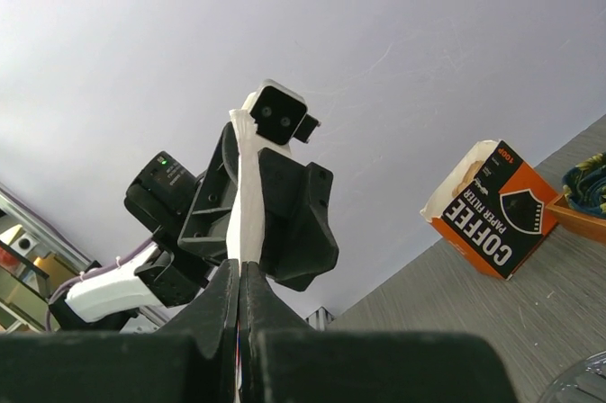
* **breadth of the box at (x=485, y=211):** 14.3 centimeters
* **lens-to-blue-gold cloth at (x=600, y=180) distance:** 45.0 centimeters
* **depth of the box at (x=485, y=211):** 49.7 centimeters
